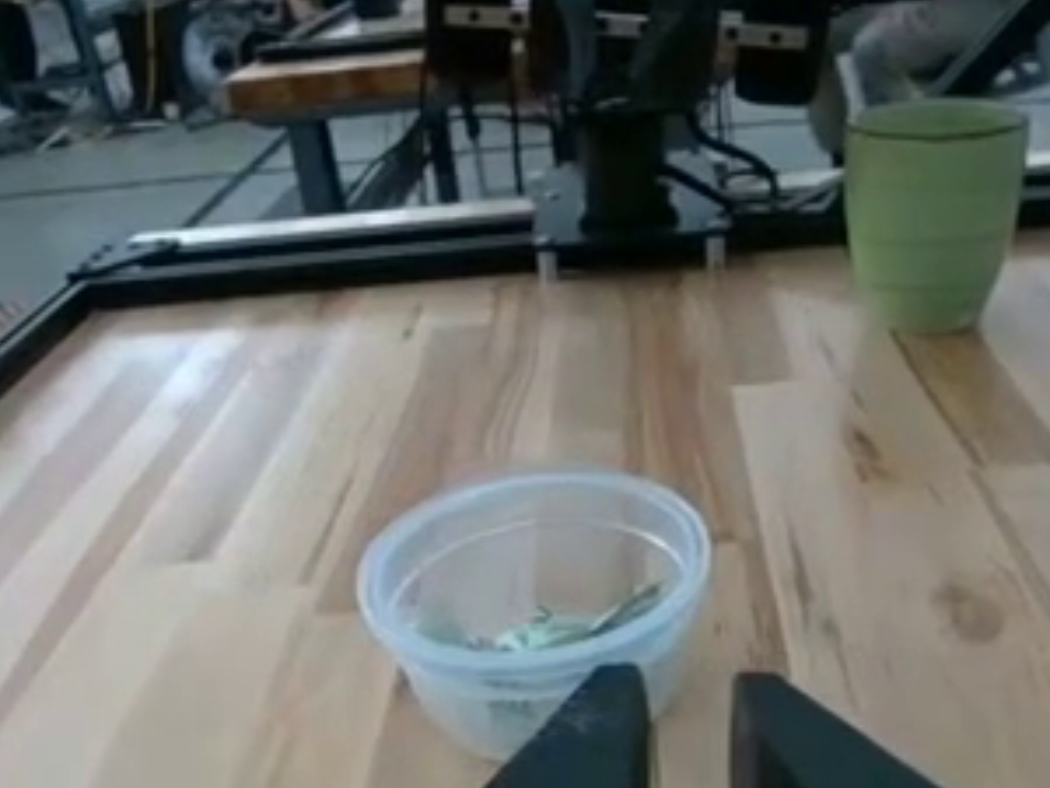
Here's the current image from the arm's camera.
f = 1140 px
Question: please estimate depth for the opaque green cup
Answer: I'd estimate 54.1 cm.

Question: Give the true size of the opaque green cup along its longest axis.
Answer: About 11.6 cm, I think.

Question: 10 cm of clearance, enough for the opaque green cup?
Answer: Yep.

